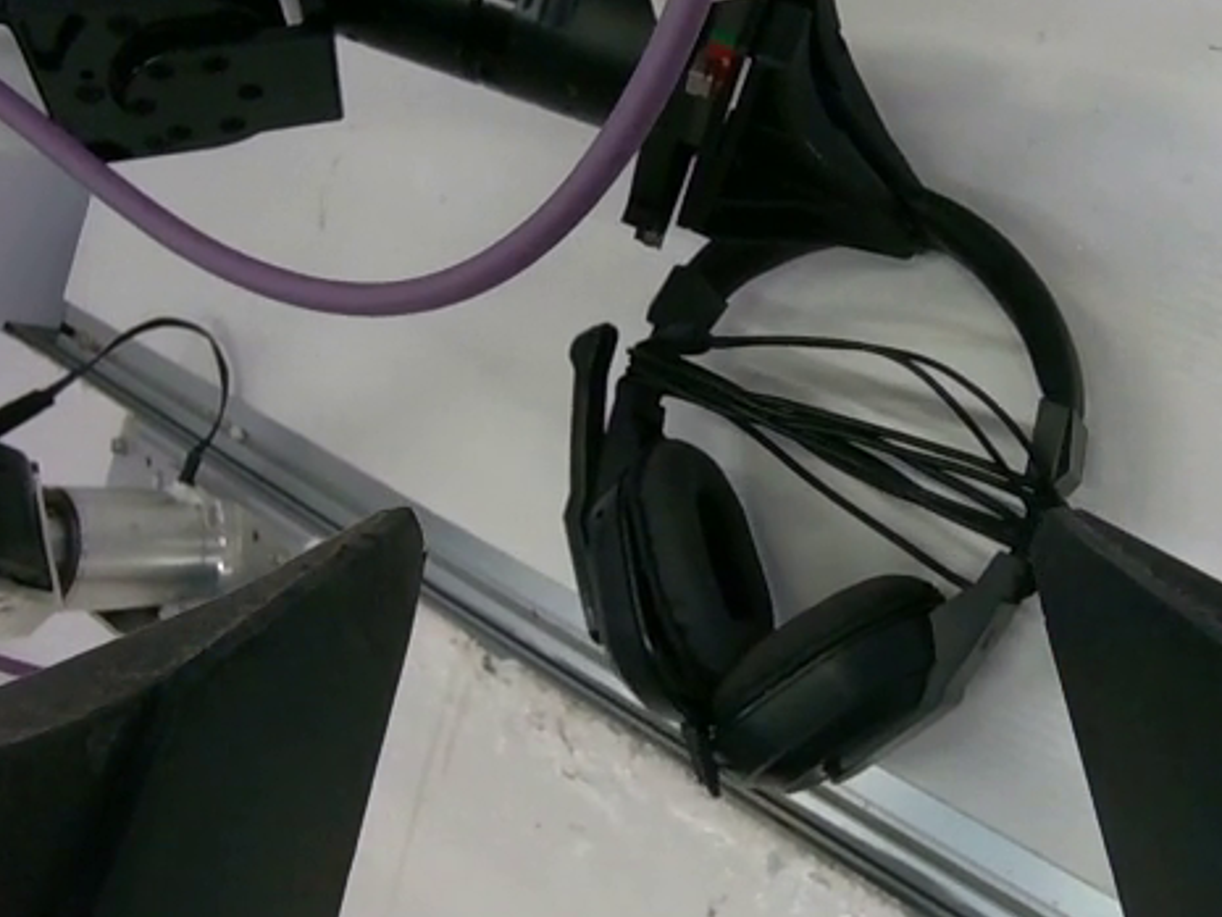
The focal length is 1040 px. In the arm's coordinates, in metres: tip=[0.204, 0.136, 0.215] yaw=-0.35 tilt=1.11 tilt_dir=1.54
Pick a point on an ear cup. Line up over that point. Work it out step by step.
Ear cup: pixel (710, 595)
Where the gripper would land: (1100, 541)
Error right in the image ≈ -0.110 m
Error up in the image ≈ -0.016 m
Image right, in the arm's axes = (cos(yaw), sin(yaw)) = (cos(-0.35), sin(-0.35)) = (0.939, -0.343)
Image up, in the arm's axes = (-sin(yaw), cos(yaw)) = (0.343, 0.939)
Move = error right × image right + error up × image up = -0.110 × (0.939, -0.343) + (-0.016) × (0.343, 0.939) = (-0.109, 0.023) m
Goal = tip + move = (0.204, 0.136) + (-0.109, 0.023) = (0.095, 0.159) m
Distance to move = √((-0.109)² + 0.023²) = 0.111 m
Lined up before moving (within 0.02 m)? 0.111 ≥ 0.02, so no
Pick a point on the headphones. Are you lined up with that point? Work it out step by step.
Headphones: pixel (792, 705)
Where the gripper would land: (1100, 541)
Error right in the image ≈ -0.075 m
Error up in the image ≈ -0.048 m
Image right, in the arm's axes = (cos(yaw), sin(yaw)) = (cos(-0.35), sin(-0.35)) = (0.939, -0.343)
Image up, in the arm's axes = (-sin(yaw), cos(yaw)) = (0.343, 0.939)
Move = error right × image right + error up × image up = -0.075 × (0.939, -0.343) + (-0.048) × (0.343, 0.939) = (-0.087, -0.019) m
Goal = tip + move = (0.204, 0.136) + (-0.087, -0.019) = (0.117, 0.117) m
Distance to move = √((-0.087)² + (-0.019)²) = 0.089 m
Lined up (within 0.02 m)? 0.089 ≥ 0.02, so no
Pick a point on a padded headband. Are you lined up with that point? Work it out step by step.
Padded headband: pixel (700, 287)
Where the gripper would land: (1100, 541)
Error right in the image ≈ -0.127 m
Error up in the image ≈ 0.095 m
Image right, in the arm's axes = (cos(yaw), sin(yaw)) = (cos(-0.35), sin(-0.35)) = (0.939, -0.343)
Image up, in the arm's axes = (-sin(yaw), cos(yaw)) = (0.343, 0.939)
Move = error right × image right + error up × image up = -0.127 × (0.939, -0.343) + 0.095 × (0.343, 0.939) = (-0.087, 0.133) m
Goal = tip + move = (0.204, 0.136) + (-0.087, 0.133) = (0.117, 0.269) m
Distance to move = √((-0.087)² + 0.133²) = 0.159 m
Lined up (within 0.02 m)? 0.159 ≥ 0.02, so no
